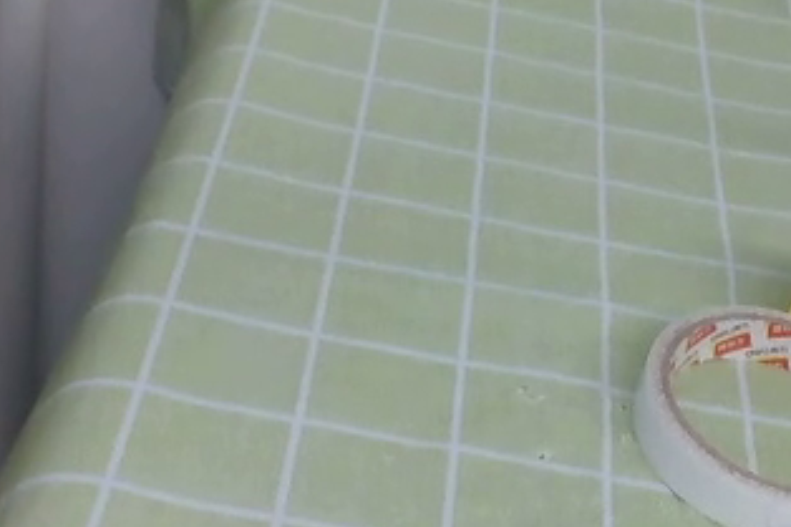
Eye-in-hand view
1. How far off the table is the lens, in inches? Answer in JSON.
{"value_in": 12.8}
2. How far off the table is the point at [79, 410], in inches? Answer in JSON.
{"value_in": 0.0}
